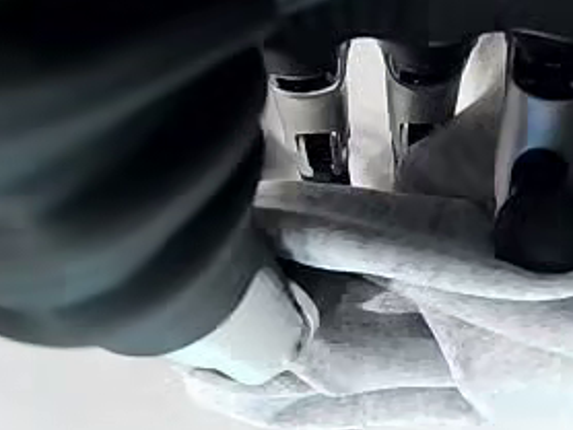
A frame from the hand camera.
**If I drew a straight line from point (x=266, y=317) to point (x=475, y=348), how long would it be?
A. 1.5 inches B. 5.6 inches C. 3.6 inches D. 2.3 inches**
A. 1.5 inches

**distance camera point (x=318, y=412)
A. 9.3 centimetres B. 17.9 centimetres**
B. 17.9 centimetres

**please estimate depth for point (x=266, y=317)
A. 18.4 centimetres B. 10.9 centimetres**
B. 10.9 centimetres

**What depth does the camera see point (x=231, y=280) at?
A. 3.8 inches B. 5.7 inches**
A. 3.8 inches

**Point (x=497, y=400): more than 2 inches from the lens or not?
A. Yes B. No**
A. Yes

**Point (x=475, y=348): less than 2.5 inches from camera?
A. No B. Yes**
A. No

